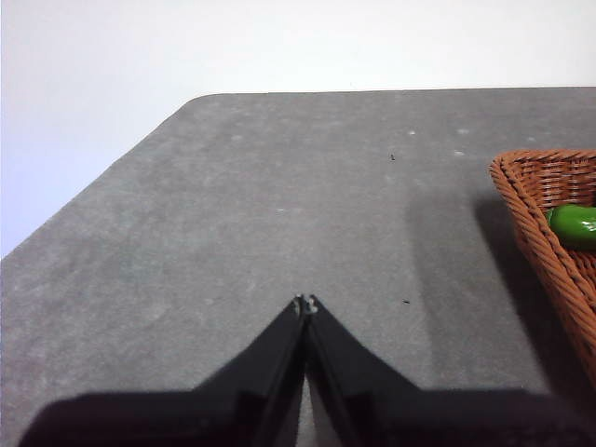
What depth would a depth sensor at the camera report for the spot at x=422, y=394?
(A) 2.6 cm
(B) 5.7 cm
B
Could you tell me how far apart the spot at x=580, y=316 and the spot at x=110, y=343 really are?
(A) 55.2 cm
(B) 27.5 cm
B
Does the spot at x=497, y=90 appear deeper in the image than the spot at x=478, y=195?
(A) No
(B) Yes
B
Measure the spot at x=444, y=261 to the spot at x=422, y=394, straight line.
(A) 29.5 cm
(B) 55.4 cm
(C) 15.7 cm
A
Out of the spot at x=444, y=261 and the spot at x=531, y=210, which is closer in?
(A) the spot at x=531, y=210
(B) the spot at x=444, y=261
A
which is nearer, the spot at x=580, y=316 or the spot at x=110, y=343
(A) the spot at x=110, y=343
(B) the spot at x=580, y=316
B
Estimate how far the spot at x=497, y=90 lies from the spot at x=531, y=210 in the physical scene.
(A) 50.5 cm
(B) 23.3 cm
A
